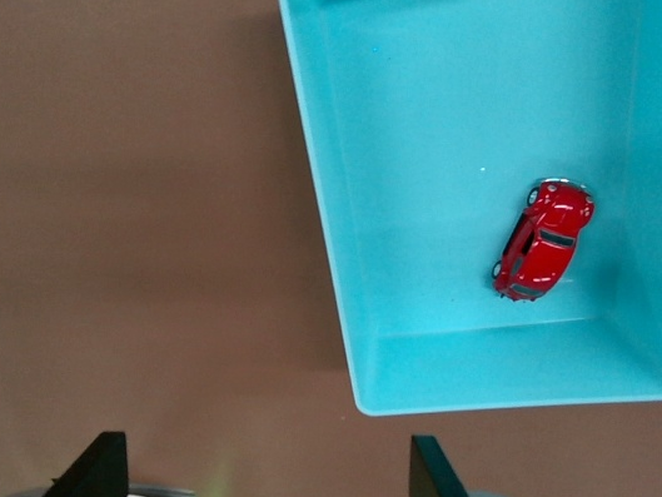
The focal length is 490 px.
Q: Distance from the light cyan plastic blue box seen at (x=328, y=194) to the tiny red beetle toy seen at (x=543, y=239) in centimetres?
A: Around 17.9 centimetres.
Q: what length is the tiny red beetle toy
(Unit: centimetres)
A: Maybe 10.4 centimetres.
Q: Looking at the picture, what's the actual width of the tiny red beetle toy in centimetres?
A: 5.0 centimetres or so.
